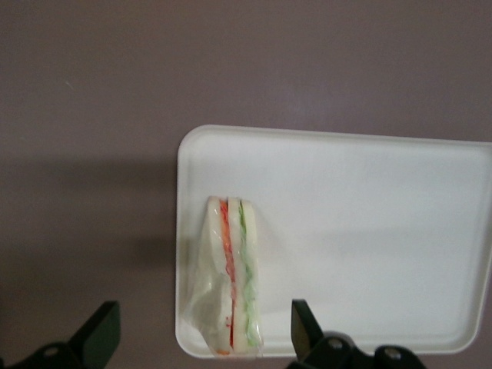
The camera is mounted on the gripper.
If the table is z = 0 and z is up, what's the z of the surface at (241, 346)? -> 2.4 cm
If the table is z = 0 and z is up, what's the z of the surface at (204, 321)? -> 2.0 cm
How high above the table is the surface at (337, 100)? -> 0.0 cm
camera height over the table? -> 32.5 cm
